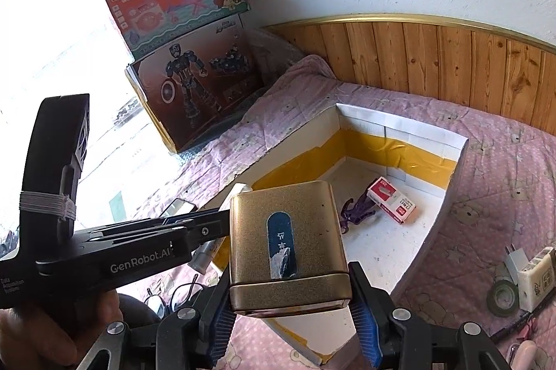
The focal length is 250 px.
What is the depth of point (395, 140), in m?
0.344
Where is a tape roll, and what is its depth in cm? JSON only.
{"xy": [497, 297], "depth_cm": 21.4}
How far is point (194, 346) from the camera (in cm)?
6.4
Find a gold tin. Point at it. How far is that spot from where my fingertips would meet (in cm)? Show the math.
Where the fingertips would meet: pixel (296, 270), depth ≈ 12.9 cm
Gold tin: pixel (317, 284), depth ≈ 8.5 cm
Ahead = object depth - fingertip depth = 8.5 - 12.9 = -4.4 cm
Right of the fingertips ≈ 0.7 cm
Down from the fingertips ≈ -0.7 cm
Straight-line distance = sqrt(ahead^2 + right^2 + down^2) = sqrt((-4.4)^2 + 0.7^2 + (-0.7)^2) = 4.5 cm
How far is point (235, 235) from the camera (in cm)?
10.0
